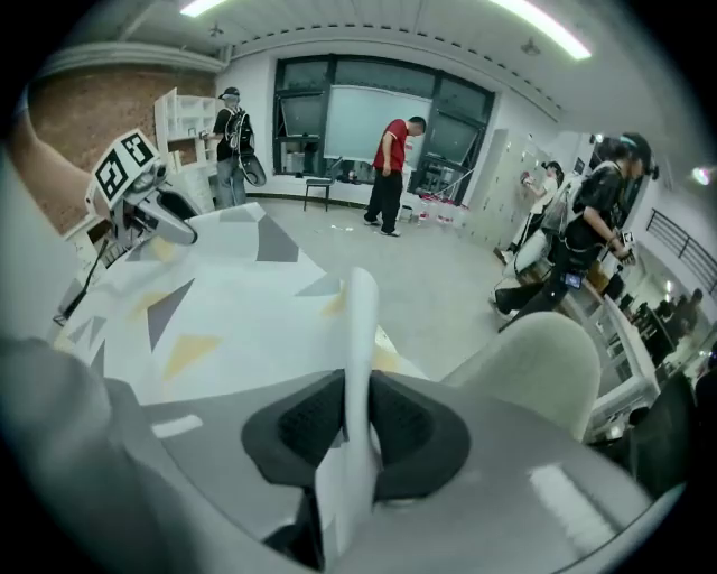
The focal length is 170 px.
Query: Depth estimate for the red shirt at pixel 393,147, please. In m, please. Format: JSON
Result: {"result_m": 1.42}
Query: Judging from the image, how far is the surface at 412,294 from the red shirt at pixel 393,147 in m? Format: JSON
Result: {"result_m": 1.48}
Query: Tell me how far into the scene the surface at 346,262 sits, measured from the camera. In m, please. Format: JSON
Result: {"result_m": 1.57}
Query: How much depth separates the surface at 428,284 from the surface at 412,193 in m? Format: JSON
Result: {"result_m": 1.20}
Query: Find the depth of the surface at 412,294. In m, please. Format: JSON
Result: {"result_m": 1.37}
